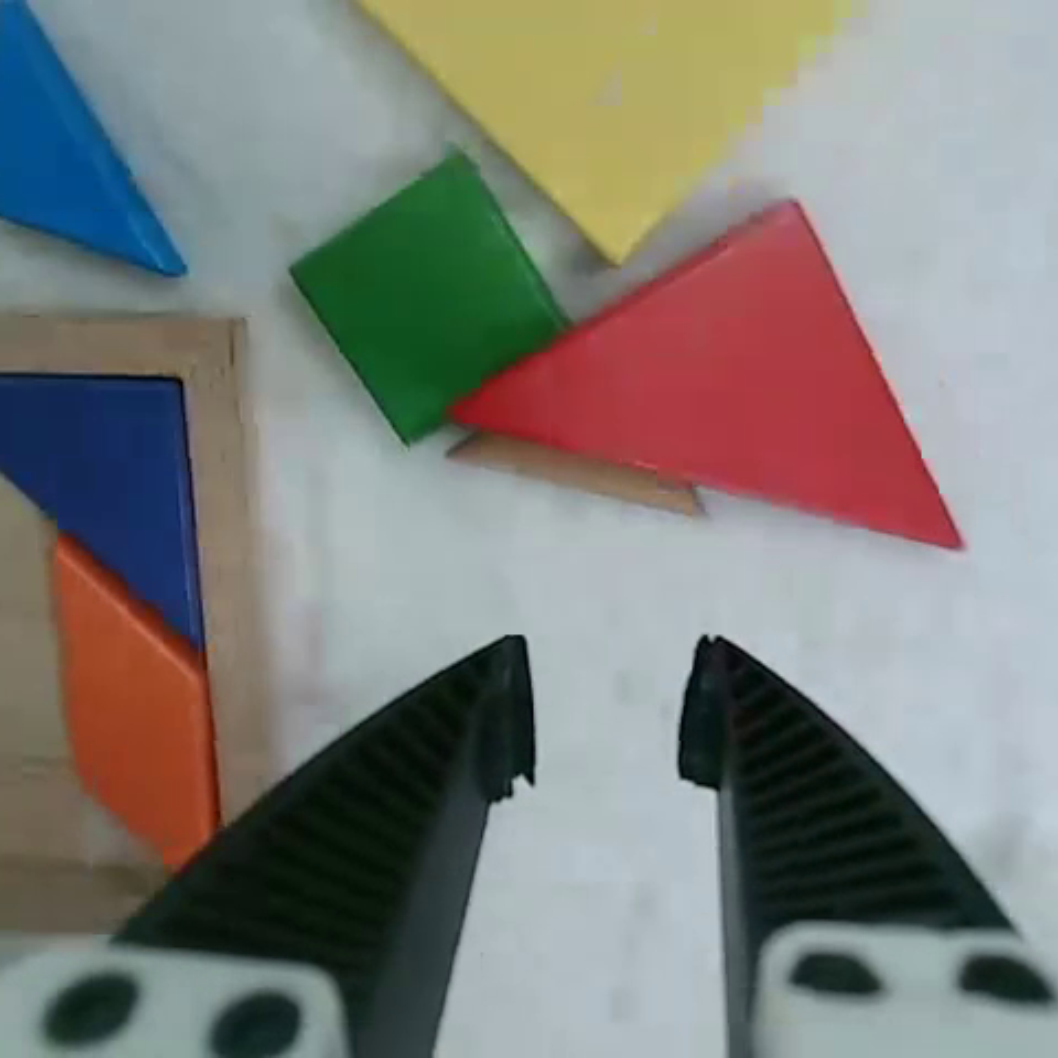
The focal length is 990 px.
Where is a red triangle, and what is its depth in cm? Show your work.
Position in the image: (730, 375)
Edges: (705, 486), (777, 206)
Apparent span = sqrt((777 - 705)**2 + (486 - 206)**2) = 289 px
Real span ~ 4.6 cm
Distance = focal length * real span / apparent span = 990 * 4.6 / 289 = 15.8 cm
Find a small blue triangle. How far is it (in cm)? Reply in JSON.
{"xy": [49, 175], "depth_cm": 15.9}
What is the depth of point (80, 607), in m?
0.180
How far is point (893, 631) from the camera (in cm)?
18.8
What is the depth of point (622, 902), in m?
0.207
